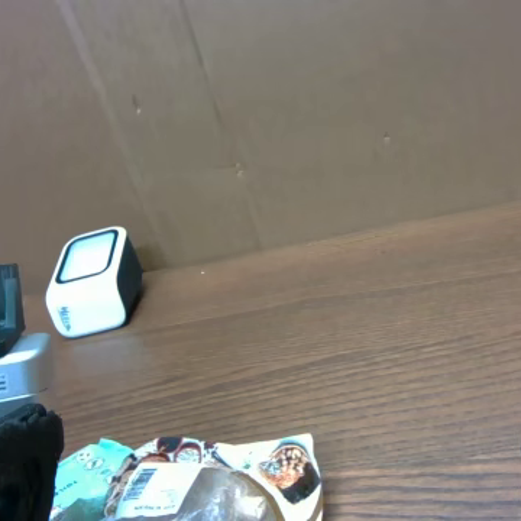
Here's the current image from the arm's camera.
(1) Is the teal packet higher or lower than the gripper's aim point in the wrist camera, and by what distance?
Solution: Down 20.0 cm
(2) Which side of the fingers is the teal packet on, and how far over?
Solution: Left 15.1 cm
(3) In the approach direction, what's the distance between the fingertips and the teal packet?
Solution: Approx. 16.5 cm
